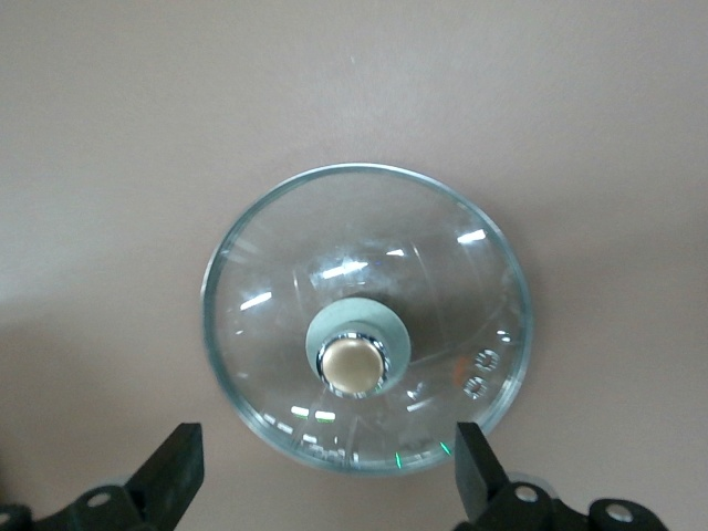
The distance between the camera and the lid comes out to 0.276 m.
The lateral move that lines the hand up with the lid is 0.017 m right.
